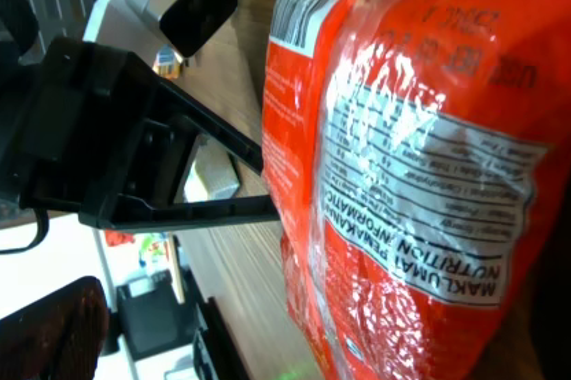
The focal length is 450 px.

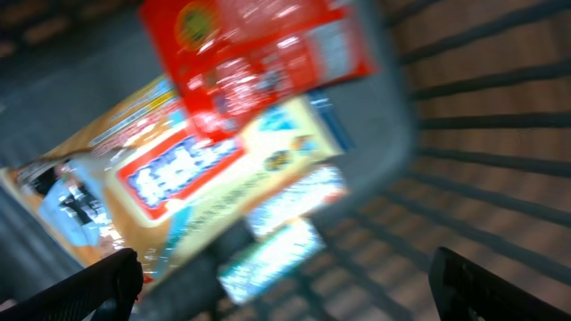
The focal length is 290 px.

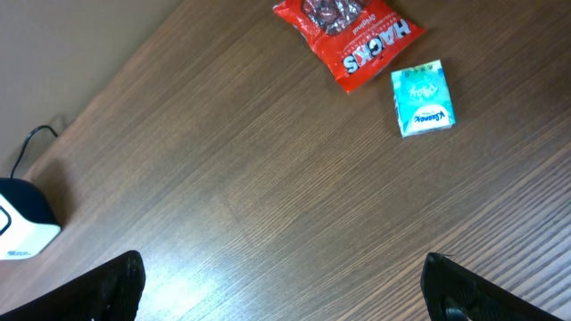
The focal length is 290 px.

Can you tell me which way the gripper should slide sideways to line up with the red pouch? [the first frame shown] right
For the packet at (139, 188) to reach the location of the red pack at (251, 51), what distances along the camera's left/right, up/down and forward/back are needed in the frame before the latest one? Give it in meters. right 0.077, then up 0.096, then forward 0.005
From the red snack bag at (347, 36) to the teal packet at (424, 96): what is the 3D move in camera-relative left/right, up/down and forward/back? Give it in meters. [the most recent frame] right 0.075, then down 0.082, then back 0.037
